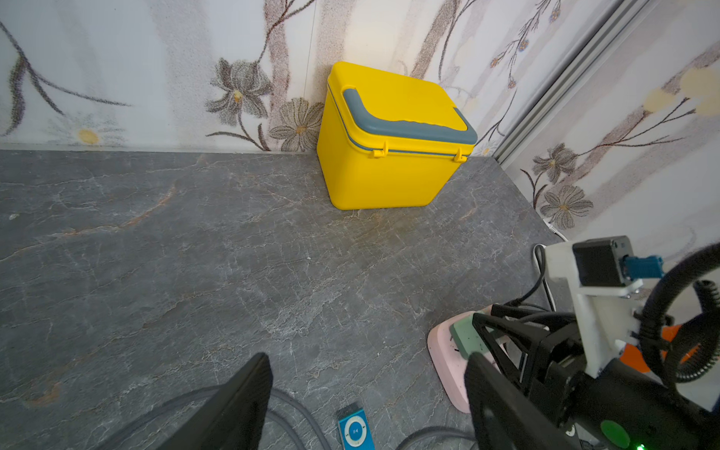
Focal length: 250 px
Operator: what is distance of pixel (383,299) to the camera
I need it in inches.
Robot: Somewhere near 13.9 in.
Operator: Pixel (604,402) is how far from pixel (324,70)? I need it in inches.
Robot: My estimate is 18.8 in.
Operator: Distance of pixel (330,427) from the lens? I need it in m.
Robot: Somewhere near 0.257 m.
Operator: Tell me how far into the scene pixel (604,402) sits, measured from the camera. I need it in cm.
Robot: 17.3 cm from the camera.
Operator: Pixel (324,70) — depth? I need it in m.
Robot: The camera is 0.407 m from pixel (324,70).
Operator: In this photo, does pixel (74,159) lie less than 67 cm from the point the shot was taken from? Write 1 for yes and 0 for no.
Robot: 1
